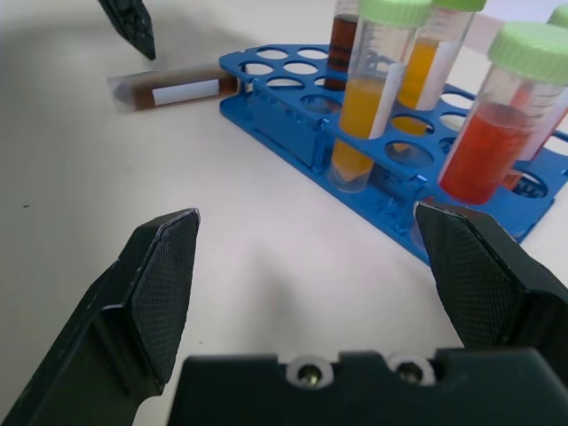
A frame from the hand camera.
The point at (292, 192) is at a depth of 9.3 in.
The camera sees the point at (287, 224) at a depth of 8.4 in.
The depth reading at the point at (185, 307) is 3.5 in.
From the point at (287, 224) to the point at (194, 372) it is 6.5 in.
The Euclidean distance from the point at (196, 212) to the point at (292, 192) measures 5.4 in.
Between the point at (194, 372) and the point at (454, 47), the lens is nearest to the point at (194, 372).
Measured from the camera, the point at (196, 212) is 4.1 in away.
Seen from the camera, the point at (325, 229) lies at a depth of 8.4 in.
